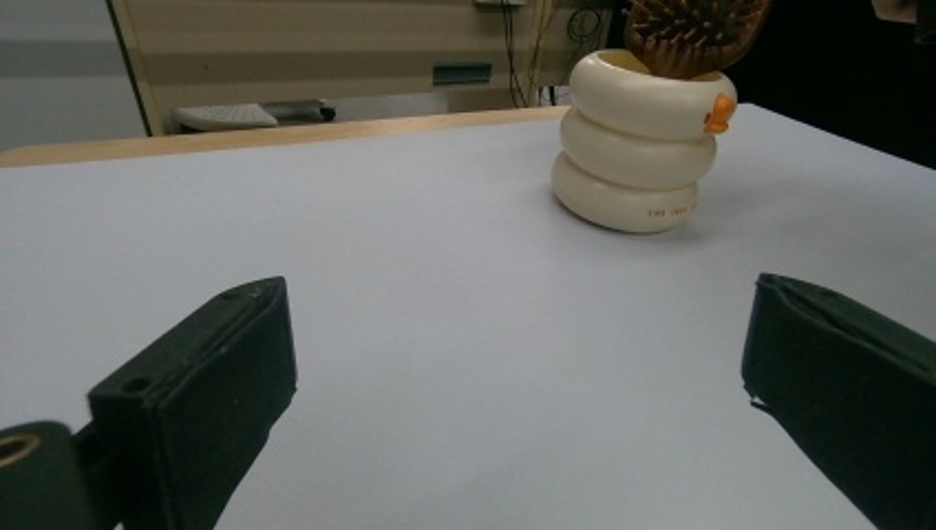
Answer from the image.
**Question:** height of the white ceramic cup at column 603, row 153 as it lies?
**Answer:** 6.1 centimetres.

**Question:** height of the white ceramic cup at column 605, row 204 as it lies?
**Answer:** 2.8 centimetres.

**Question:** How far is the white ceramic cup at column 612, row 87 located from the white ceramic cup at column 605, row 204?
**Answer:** 7.1 centimetres.

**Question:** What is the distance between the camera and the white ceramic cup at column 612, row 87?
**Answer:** 27.8 centimetres.

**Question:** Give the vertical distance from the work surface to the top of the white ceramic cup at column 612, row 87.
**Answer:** 9.8 centimetres.

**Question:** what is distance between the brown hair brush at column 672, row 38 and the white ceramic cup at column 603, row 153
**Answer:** 7.9 centimetres.

